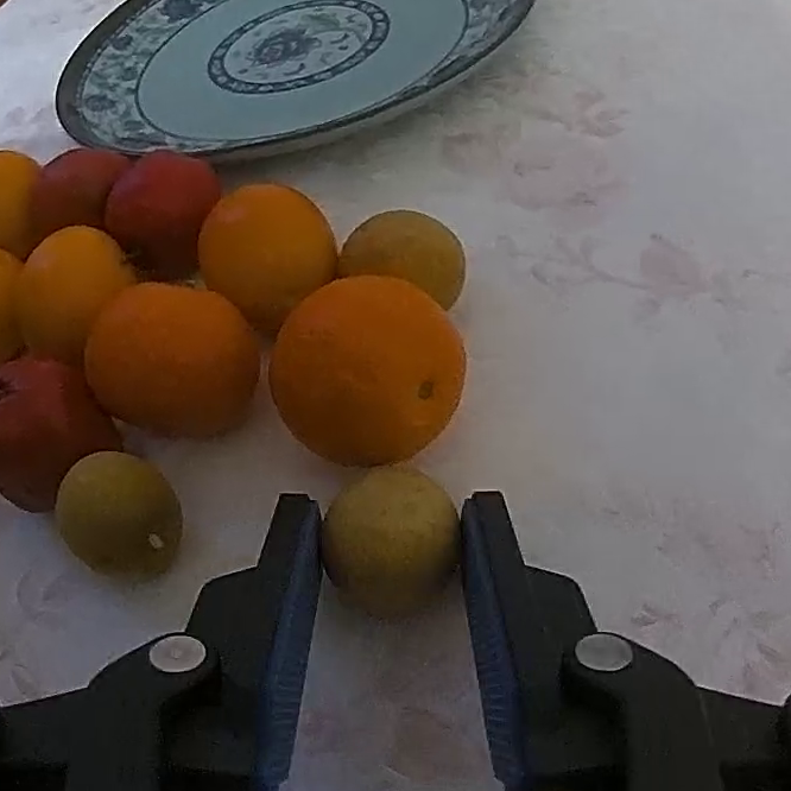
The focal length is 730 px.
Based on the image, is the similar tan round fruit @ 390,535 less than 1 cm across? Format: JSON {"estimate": false}
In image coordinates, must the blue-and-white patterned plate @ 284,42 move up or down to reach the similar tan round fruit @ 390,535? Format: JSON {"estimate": "down"}
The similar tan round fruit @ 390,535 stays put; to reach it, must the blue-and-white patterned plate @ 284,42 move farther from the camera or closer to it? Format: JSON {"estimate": "closer"}
